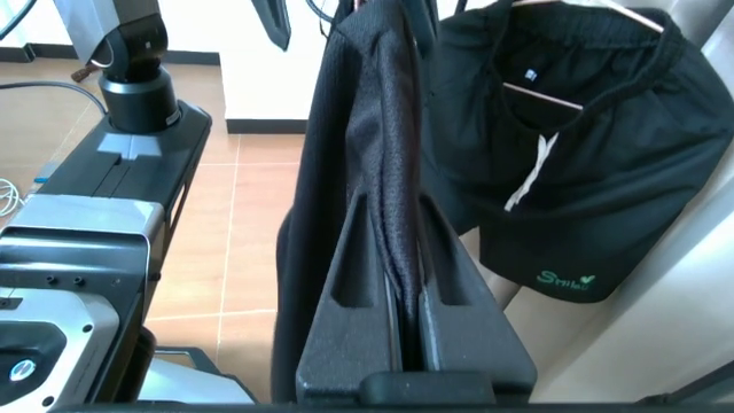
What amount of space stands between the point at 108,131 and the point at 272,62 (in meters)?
1.314

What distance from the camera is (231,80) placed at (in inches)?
67.20

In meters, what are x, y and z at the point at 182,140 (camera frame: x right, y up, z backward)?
(-0.249, 0.085, -0.512)

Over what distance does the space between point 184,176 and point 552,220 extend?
54.5 centimetres

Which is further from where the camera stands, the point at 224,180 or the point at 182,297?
the point at 224,180

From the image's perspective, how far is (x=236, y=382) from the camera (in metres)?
0.832

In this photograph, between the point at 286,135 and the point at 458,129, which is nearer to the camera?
the point at 458,129

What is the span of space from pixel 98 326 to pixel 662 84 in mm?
655

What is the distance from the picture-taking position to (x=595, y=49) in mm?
474

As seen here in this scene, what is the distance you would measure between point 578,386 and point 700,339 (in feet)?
1.031

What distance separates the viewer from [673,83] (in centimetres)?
42.7

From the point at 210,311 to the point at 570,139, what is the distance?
1071 mm

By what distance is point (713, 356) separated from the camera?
50.5 centimetres

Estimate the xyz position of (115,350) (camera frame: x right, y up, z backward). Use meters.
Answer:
(-0.229, -0.138, -0.338)

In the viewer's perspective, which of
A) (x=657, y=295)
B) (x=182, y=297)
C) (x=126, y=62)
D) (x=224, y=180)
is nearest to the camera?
(x=126, y=62)

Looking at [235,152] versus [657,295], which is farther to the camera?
[235,152]

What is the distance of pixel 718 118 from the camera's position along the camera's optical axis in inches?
16.62

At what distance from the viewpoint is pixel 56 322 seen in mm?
329

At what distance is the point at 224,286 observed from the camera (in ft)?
3.938

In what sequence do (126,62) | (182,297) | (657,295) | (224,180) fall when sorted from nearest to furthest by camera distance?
(126,62) < (657,295) < (182,297) < (224,180)

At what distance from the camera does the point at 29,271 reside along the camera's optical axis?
374 millimetres

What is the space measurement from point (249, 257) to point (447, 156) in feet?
2.983

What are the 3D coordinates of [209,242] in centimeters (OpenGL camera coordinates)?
(-54.6, -14.4, -131.4)
